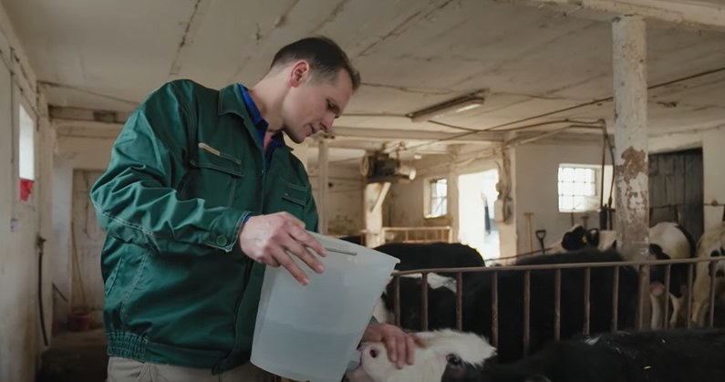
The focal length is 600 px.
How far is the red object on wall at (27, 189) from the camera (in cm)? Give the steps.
Edge pixels: (27, 178), (24, 201)
Physical span: about 17.3 cm
Span in the image = sqrt((27 - 24)^2 + (201 - 178)^2) = 23 px
Depth = focal length * physical span / span in the image = 600 * 17.3 / 23 = 451.3 cm
